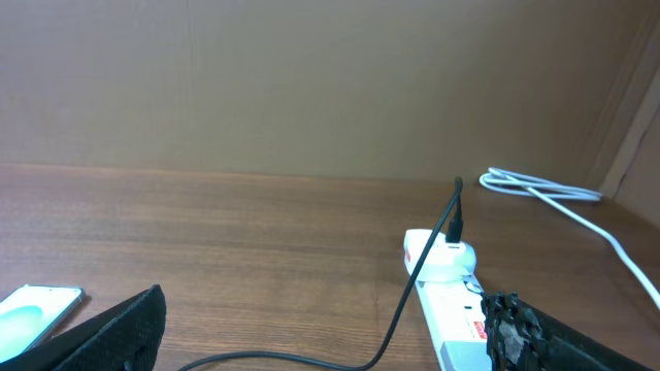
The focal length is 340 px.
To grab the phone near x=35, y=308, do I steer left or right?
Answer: Left.
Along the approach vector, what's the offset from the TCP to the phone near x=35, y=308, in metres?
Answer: 0.162 m.
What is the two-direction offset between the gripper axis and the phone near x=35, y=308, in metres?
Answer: Left by 0.276 m, then down by 0.166 m.
